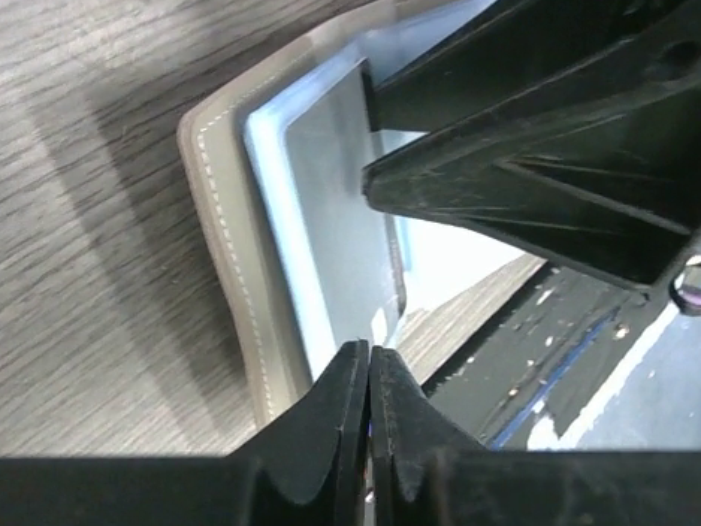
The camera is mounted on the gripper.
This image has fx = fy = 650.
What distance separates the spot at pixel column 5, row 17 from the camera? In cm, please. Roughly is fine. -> 13 cm
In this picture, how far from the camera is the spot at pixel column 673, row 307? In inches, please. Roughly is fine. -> 17 in
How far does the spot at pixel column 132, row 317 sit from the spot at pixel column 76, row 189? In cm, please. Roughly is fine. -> 4 cm
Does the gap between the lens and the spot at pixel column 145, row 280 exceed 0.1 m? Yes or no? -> yes
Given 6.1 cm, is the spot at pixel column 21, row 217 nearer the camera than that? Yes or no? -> no
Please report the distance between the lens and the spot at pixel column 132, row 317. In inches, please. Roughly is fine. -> 6 in
